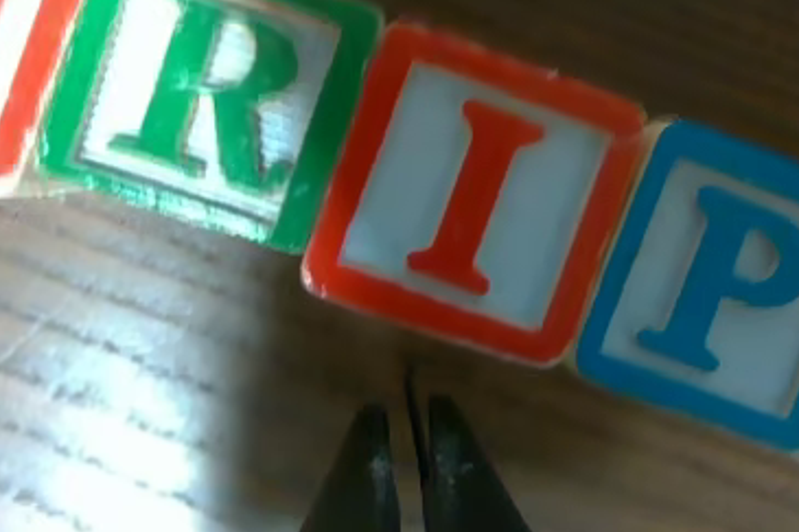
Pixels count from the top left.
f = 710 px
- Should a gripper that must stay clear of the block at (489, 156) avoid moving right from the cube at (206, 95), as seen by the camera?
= yes
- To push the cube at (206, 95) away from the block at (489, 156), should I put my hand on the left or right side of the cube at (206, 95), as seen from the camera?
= right
